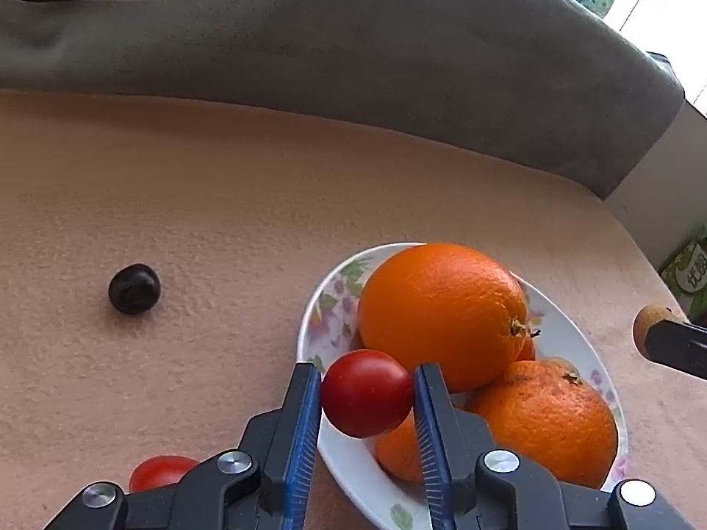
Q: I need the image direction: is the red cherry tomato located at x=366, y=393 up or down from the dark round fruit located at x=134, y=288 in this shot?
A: down
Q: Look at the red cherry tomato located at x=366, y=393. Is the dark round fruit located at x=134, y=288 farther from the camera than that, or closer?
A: farther
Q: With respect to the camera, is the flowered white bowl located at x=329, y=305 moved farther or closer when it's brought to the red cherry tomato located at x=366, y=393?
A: closer
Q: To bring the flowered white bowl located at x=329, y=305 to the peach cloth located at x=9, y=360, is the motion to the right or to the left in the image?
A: left
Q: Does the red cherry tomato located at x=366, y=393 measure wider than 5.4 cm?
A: no
